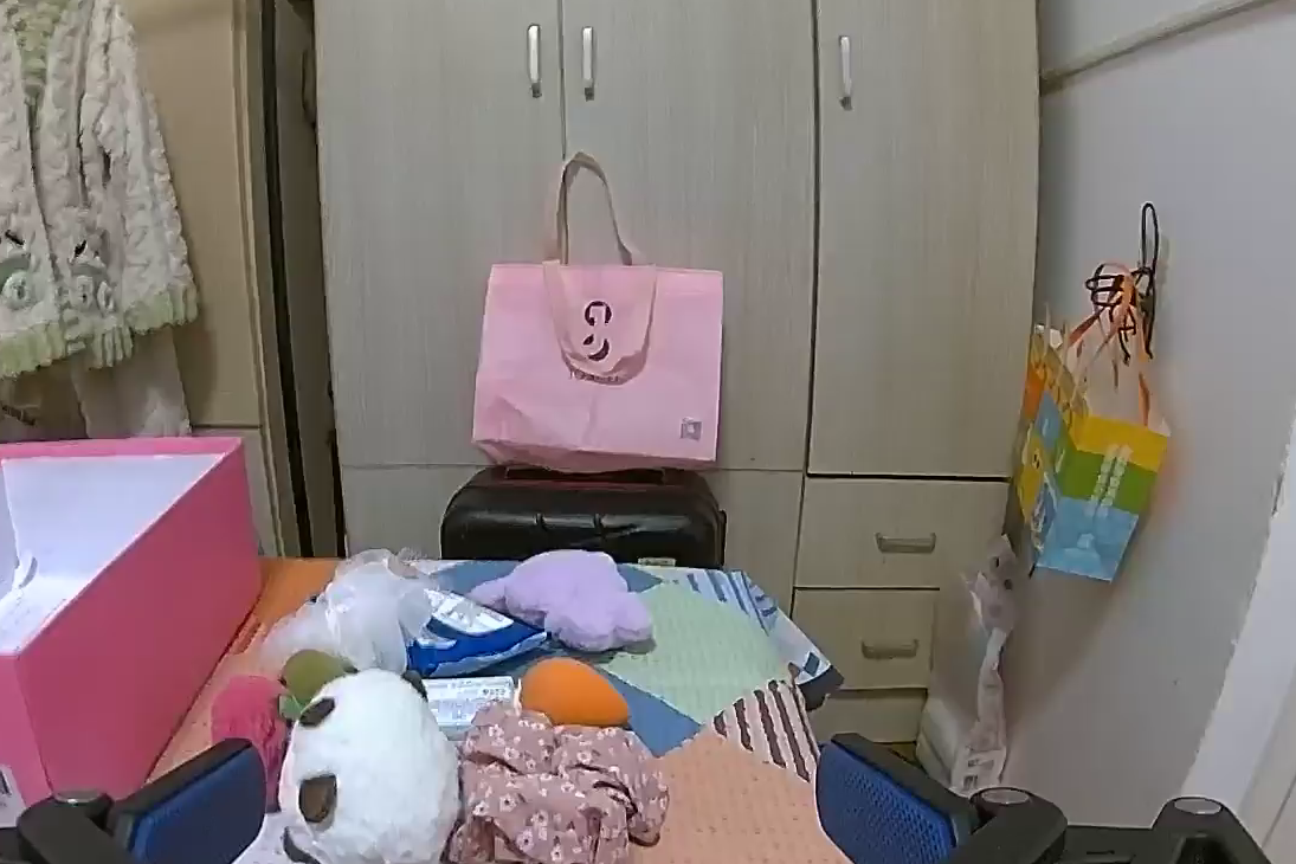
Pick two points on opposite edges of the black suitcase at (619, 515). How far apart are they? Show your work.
Physical span ≈ 35.5 cm
Endpoints: (446, 509), (724, 520)
Span in pixels = sqrt((724 - 446)^2 + (520 - 509)^2) = 278 px
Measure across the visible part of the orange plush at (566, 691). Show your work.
Physical span ≈ 4.8 cm
Endpoints: (520, 689), (620, 695)
Span in pixels = sqrt((620 - 520)^2 + (695 - 689)^2) = 100 px
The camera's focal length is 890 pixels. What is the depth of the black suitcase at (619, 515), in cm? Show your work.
Depth = focal length * physical span / span in pixels = 890 * 35.5 / 278 = 113.7 cm
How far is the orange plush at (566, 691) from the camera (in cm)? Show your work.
Depth = focal length * physical span / span in pixels = 890 * 4.8 / 100 = 42.7 cm
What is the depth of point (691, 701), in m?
0.460
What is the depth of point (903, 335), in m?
1.165
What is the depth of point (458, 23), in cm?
105.6
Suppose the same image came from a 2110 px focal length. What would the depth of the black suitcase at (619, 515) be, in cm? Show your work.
Depth = focal length * physical span / span in pixels = 2110 * 35.5 / 278 = 269.4 cm
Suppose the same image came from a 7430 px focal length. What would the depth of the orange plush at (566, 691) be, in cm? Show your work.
Depth = focal length * physical span / span in pixels = 7430 * 4.8 / 100 = 356.6 cm
